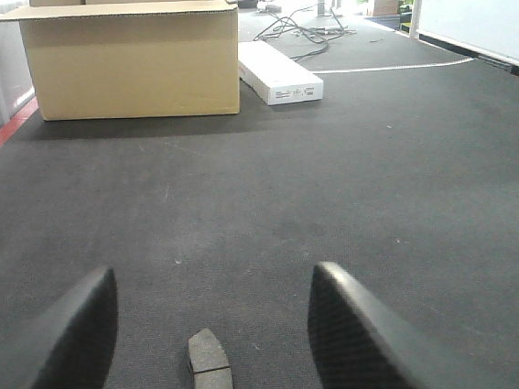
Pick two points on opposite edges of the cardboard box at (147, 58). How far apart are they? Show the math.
Actual size ≈ 44.6 cm
Edges: (28, 63), (236, 56)
Size in pixels = √((236 - 28)² + (63 - 56)²) = 208 px
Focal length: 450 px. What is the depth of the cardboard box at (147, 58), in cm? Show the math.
Distance = focal length × actual size / size in pixels = 450 × 44.6 / 208 = 96.5 cm
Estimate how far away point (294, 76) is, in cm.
114.0
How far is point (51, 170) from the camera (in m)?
0.807
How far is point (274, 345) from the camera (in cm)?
43.0
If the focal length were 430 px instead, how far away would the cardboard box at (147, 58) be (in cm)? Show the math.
Distance = focal length × actual size / size in pixels = 430 × 44.6 / 208 = 92.2 cm
